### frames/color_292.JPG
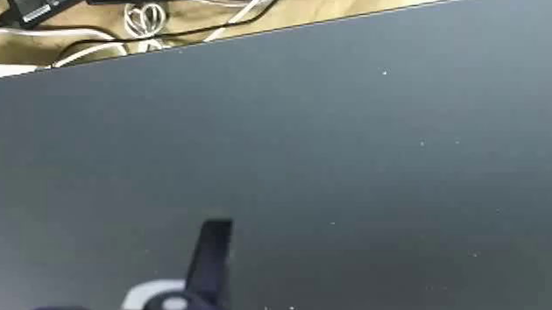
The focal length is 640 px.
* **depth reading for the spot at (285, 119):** 47.4 cm
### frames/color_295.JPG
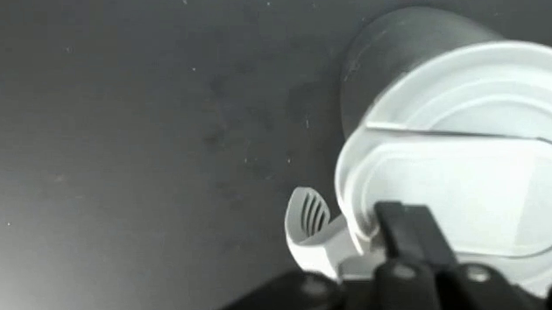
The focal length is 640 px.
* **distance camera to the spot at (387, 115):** 18.1 cm
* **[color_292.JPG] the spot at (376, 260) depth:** 48.3 cm
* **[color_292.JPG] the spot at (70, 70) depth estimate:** 48.1 cm
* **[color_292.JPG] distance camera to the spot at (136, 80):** 47.9 cm
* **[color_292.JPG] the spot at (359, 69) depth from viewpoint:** 46.5 cm
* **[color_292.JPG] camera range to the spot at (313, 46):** 46.5 cm
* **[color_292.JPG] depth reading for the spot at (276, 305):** 49.4 cm
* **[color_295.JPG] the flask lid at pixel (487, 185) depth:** 17.9 cm
